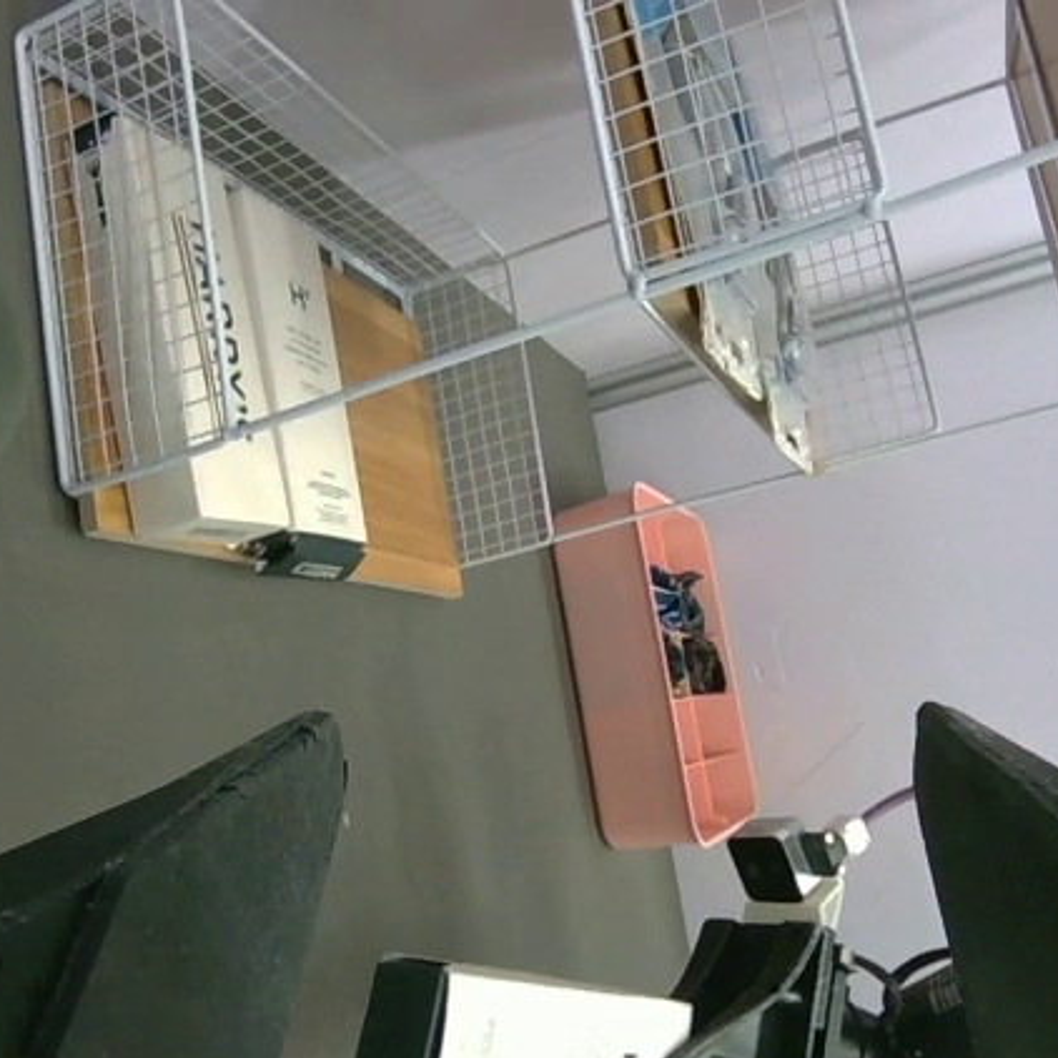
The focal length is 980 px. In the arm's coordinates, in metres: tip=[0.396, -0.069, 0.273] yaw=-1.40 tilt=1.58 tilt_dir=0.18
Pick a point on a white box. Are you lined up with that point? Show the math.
White box: pixel (221, 495)
Going straight down, the gripper lands: left of the image
Gap right in the image ≈ 0.060 m
Gap up in the image ≈ 0.200 m
Image right, in the arm's axes = (cos(yaw), sin(yaw)) = (cos(-1.40), sin(-1.40)) = (0.170, -0.985)
Image up, in the arm's axes = (-sin(yaw), cos(yaw)) = (0.985, 0.170)
Move = gap right · image right + gap up · image up = 0.060 · (0.170, -0.985) + 0.200 · (0.985, 0.170) = (0.207, -0.025) m
Target = tip + move = (0.396, -0.069) + (0.207, -0.025) = (0.603, -0.094) m
Distance to move = √(0.207² + (-0.025)²) = 0.209 m
Lined up (within 0.02 m)? 0.209 ≥ 0.02, so no
